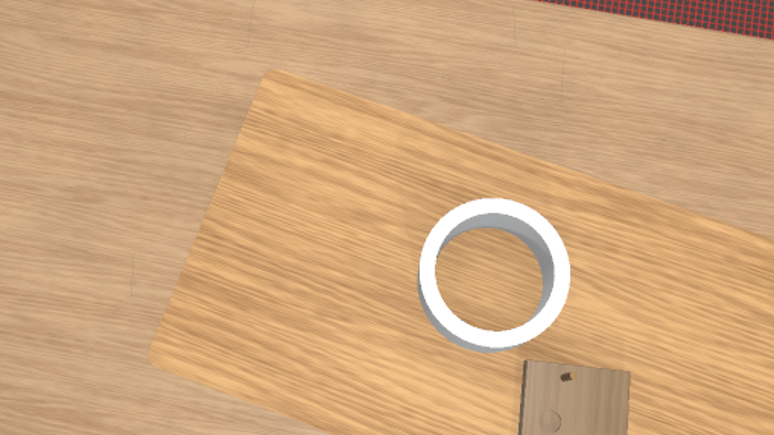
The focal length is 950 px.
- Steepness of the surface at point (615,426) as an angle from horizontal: 0°
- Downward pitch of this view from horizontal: 78°
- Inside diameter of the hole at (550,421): 0.014 m
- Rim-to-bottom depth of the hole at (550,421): 0.004 m
